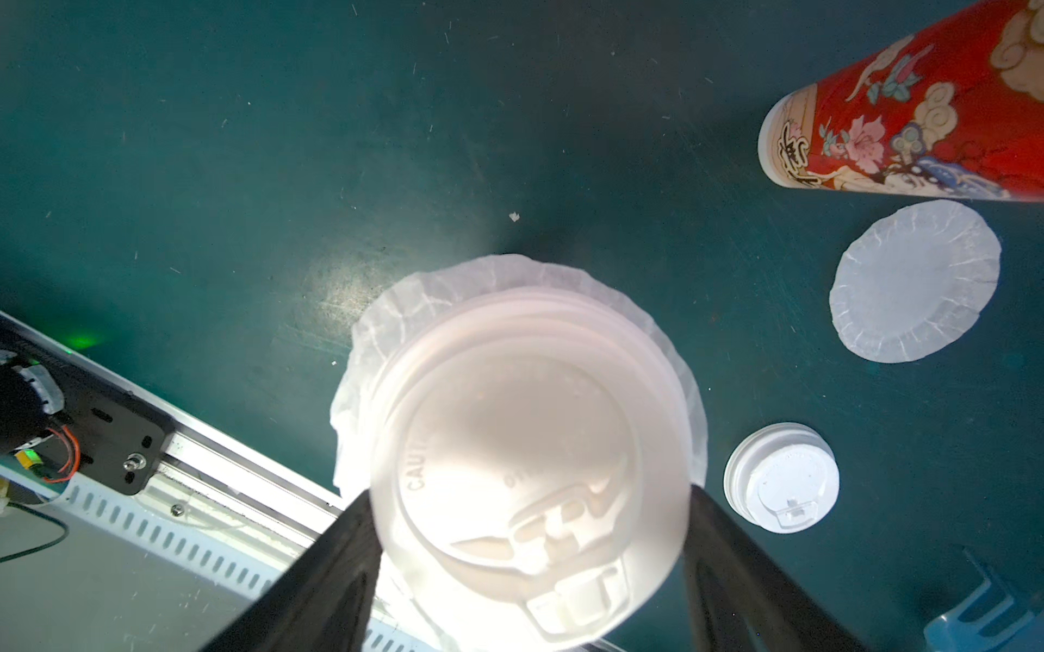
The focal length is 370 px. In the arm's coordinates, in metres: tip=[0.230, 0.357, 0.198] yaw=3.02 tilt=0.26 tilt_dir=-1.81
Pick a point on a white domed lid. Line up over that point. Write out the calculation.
White domed lid: pixel (508, 439)
Spot straight below the gripper: (523, 520)
Gap right in the image: about -0.004 m
Gap up in the image: about 0.023 m
Image right, in the arm's axes = (cos(yaw), sin(yaw)) = (cos(3.02), sin(3.02)) = (-0.993, 0.121)
Image up, in the arm's axes = (-sin(yaw), cos(yaw)) = (-0.121, -0.993)
Move = gap right * image right + gap up * image up = -0.004 * (-0.993, 0.121) + 0.023 * (-0.121, -0.993) = (0.001, -0.023) m
Goal = tip + move = (0.230, 0.357) + (0.001, -0.023) = (0.231, 0.334) m
Length of the move = sqrt(0.001^2 + (-0.023)^2) = 0.023 m
Already lined up (within 0.02 m)? 0.023 >= 0.02, so no
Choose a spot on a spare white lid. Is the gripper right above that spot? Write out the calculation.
Spare white lid: pixel (782, 477)
Spot straight below the gripper: (523, 520)
Gap right in the image: about 0.223 m
Gap up in the image: about -0.115 m, after correcting for the viewing angle (in raw pixels, the point is above the landing spot)
Image right, in the arm's axes = (cos(yaw), sin(yaw)) = (cos(3.02), sin(3.02)) = (-0.993, 0.121)
Image up, in the arm's axes = (-sin(yaw), cos(yaw)) = (-0.121, -0.993)
Move = gap right * image right + gap up * image up = 0.223 * (-0.993, 0.121) + (-0.115) * (-0.121, -0.993) = (-0.208, 0.141) m
Goal = tip + move = (0.230, 0.357) + (-0.208, 0.141) = (0.022, 0.498) m
Length of the move = sqrt((-0.208)^2 + 0.141^2) = 0.251 m
Lined up (within 0.02 m)? 0.251 >= 0.02, so no
